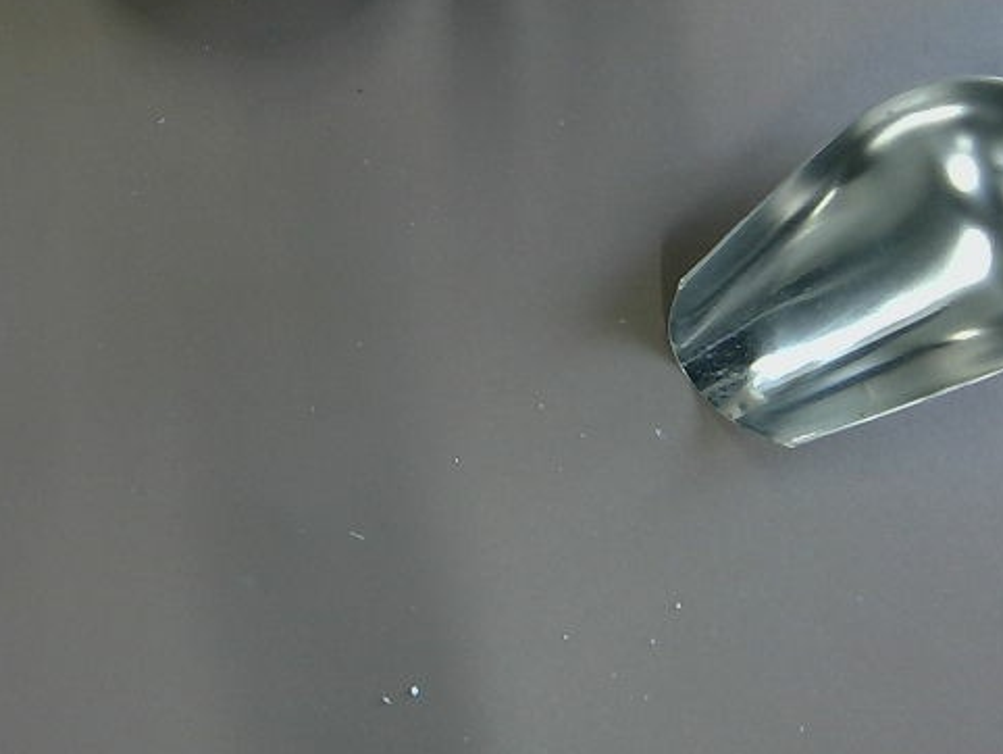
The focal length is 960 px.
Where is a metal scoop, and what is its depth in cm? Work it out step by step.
Pixel: (906, 267)
Endpoints: (840, 134), (934, 395)
Size in pixels = sqrt((934 - 840)^2 + (395 - 134)^2) = 277 px
True size ≈ 9.5 cm
Distance = focal length * true size / size in pixels = 960 * 9.5 / 277 = 32.9 cm
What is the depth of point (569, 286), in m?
0.36
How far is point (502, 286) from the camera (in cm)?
36.1
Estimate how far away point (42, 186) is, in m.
0.38
